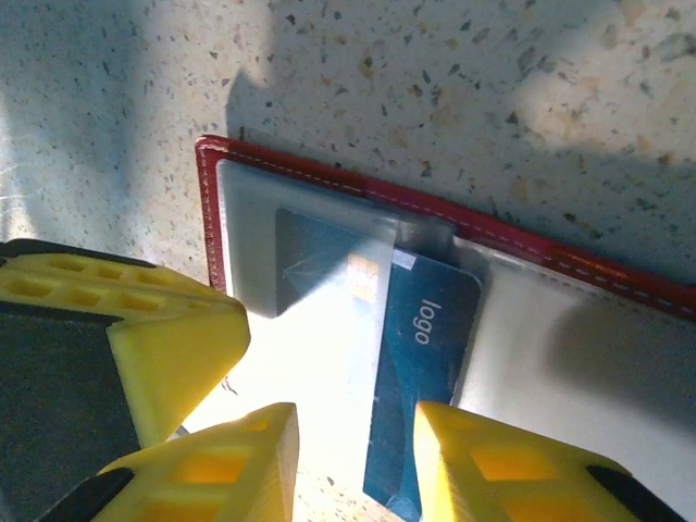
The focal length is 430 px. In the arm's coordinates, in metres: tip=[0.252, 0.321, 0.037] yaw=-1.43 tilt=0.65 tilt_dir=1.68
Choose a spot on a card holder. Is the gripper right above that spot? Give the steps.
Card holder: at (581, 350)
Going straight down, the gripper lands at: (402, 375)
Gap right in the image: about 0.037 m
Gap up in the image: about 0.023 m
Image right, in the arm's axes = (cos(yaw), sin(yaw)) = (cos(-1.43), sin(-1.43)) = (0.140, -0.990)
Image up, in the arm's axes = (-sin(yaw), cos(yaw)) = (0.990, 0.140)
Move = gap right * image right + gap up * image up = 0.037 * (0.140, -0.990) + 0.023 * (0.990, 0.140) = (0.028, -0.033) m
Goal = tip + move = (0.252, 0.321) + (0.028, -0.033) = (0.280, 0.288) m
Length of the move = sqrt(0.028^2 + (-0.033)^2) = 0.043 m
Lined up (within 0.02 m)? 0.043 >= 0.02, so no
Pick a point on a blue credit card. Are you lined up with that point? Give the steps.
Blue credit card: at (433, 296)
Going straight down, the gripper lands at: (402, 375)
Gap right in the image: about 0.007 m
Gap up in the image: about 0.025 m
Image right, in the arm's axes = (cos(yaw), sin(yaw)) = (cos(-1.43), sin(-1.43)) = (0.140, -0.990)
Image up, in the arm's axes = (-sin(yaw), cos(yaw)) = (0.990, 0.140)
Move = gap right * image right + gap up * image up = 0.007 * (0.140, -0.990) + 0.025 * (0.990, 0.140) = (0.026, -0.003) m
Goal = tip + move = (0.252, 0.321) + (0.026, -0.003) = (0.278, 0.318) m
Length of the move = sqrt(0.026^2 + (-0.003)^2) = 0.026 m
Lined up (within 0.02 m)? 0.026 >= 0.02, so no
